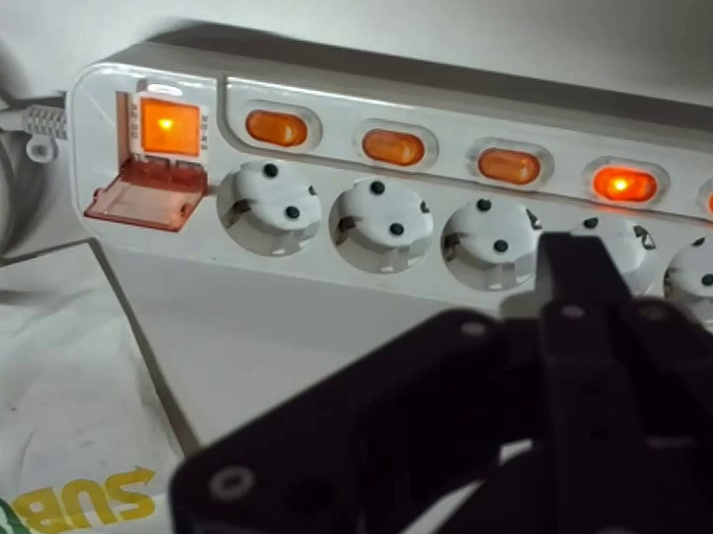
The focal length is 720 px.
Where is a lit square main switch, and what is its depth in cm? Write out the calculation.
Position in the image: (171, 128)
Edges: (138, 123), (201, 131)
Size in the image = sqrt((201 - 138)**2 + (131 - 123)**2) = 64 px
True size ~ 2.3 cm
Distance = focal length * true size / size in the image = 720 * 2.3 / 64 = 25.9 cm
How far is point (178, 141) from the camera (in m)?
0.262
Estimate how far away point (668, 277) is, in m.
0.282
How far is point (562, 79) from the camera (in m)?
0.278
